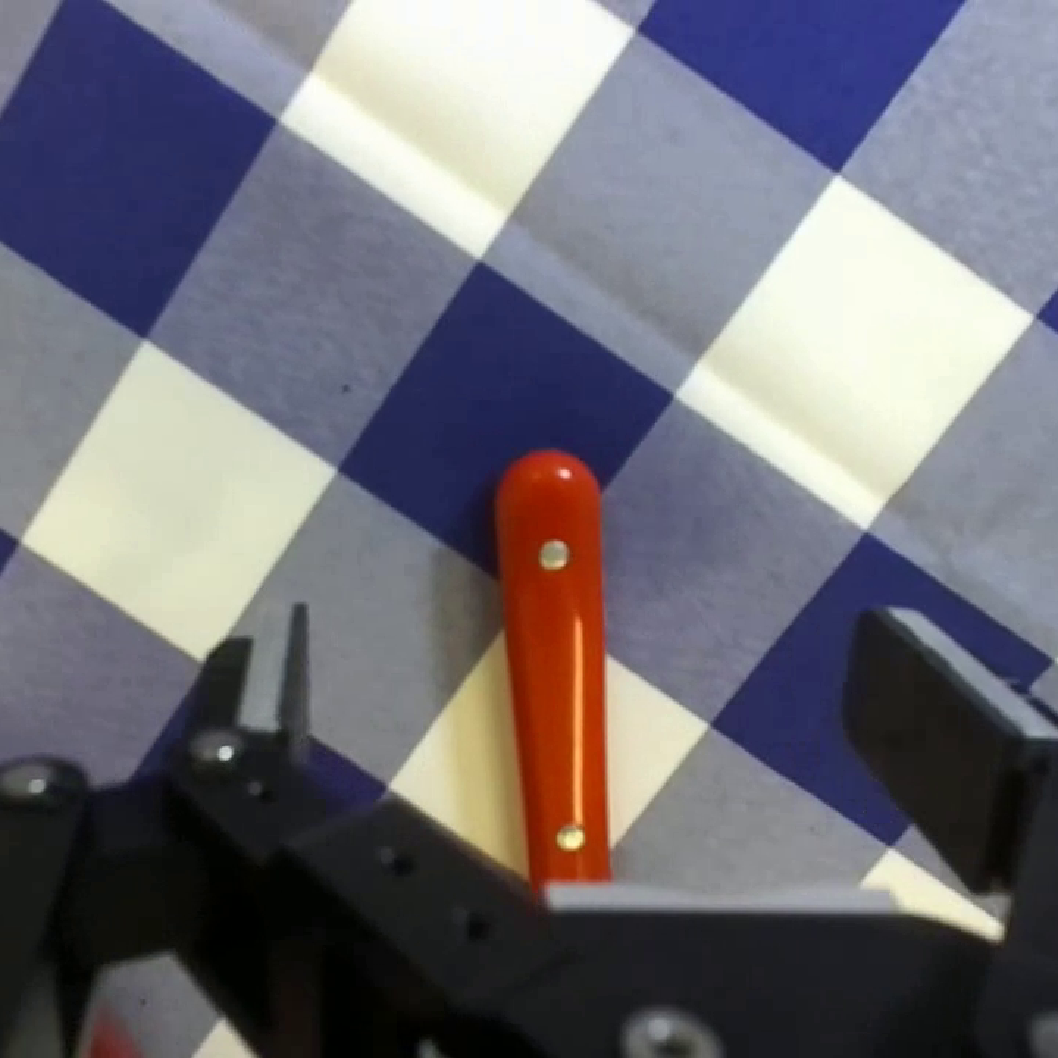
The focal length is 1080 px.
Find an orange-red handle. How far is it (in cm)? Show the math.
Pixel: (551, 663)
Edge pixels: (546, 451), (562, 882)
Apparent size = sqrt((562 - 546)**2 + (882 - 451)**2) = 431 px
Physical size ~ 7.6 cm
Depth = focal length * physical size / apparent size = 1080 * 7.6 / 431 = 19.0 cm
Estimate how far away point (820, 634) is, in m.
0.19
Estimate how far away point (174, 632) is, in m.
0.20
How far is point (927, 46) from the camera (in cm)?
17.0
